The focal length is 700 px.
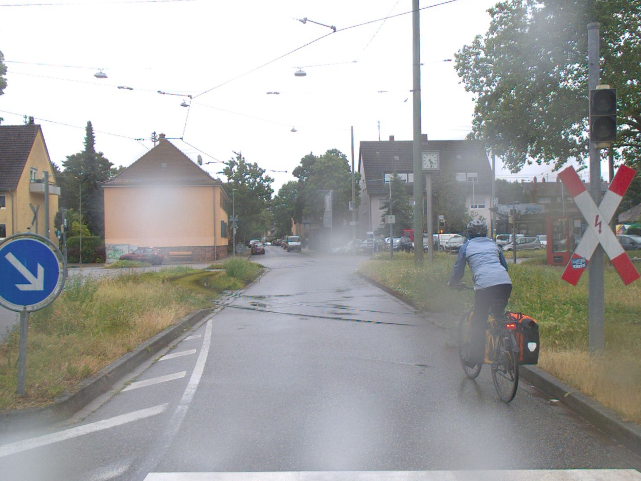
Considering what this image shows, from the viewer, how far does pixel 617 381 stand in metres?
6.80

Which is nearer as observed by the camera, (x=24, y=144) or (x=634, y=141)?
(x=634, y=141)

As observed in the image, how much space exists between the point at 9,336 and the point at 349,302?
9.11 m

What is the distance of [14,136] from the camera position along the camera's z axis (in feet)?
236

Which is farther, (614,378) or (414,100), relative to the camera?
(414,100)

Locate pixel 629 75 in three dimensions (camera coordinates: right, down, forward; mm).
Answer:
(12683, -6466, 28524)

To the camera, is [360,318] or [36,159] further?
[36,159]

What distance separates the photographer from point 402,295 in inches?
698

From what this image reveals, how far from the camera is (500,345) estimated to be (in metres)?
6.78

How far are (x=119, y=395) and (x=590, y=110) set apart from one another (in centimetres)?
3238

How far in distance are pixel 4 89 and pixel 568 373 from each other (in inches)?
1045

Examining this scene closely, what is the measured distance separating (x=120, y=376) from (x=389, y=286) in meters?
13.7

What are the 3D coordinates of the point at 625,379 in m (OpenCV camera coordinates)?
(2.90, 1.26, 6.62)

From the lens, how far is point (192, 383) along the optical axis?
24.6ft

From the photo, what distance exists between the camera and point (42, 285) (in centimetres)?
644

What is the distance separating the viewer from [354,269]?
107 ft

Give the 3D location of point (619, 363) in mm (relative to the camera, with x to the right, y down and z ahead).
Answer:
(2865, 1116, 6672)

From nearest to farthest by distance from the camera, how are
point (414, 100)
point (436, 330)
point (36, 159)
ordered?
point (436, 330)
point (414, 100)
point (36, 159)

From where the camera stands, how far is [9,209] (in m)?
67.3

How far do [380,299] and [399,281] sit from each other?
2.99 metres

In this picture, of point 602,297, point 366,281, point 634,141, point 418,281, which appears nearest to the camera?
point 602,297

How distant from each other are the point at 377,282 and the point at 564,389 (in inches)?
691

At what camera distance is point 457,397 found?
6502 millimetres
